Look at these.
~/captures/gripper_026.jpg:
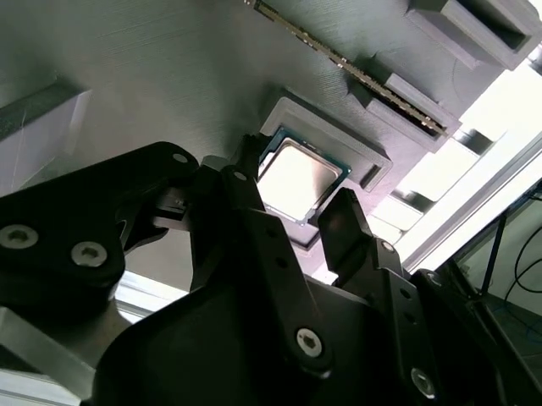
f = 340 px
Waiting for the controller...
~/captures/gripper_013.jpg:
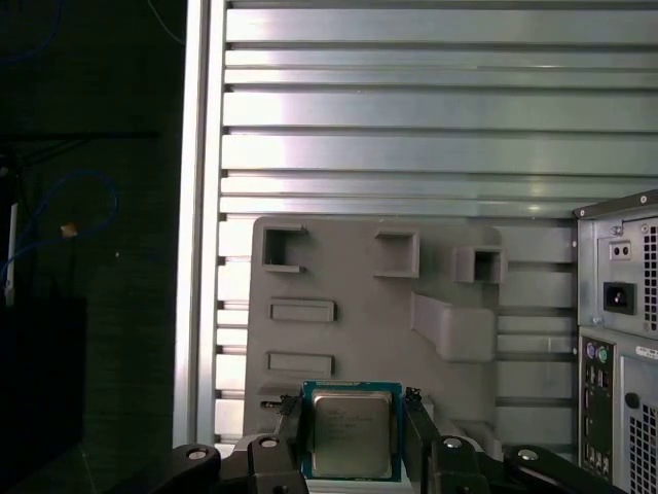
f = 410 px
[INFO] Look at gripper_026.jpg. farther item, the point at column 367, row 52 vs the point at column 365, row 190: point at column 365, row 190
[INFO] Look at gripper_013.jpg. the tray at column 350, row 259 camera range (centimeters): 36
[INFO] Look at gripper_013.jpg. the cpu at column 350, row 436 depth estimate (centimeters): 14
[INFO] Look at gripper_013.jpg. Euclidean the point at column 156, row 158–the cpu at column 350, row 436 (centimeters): 127
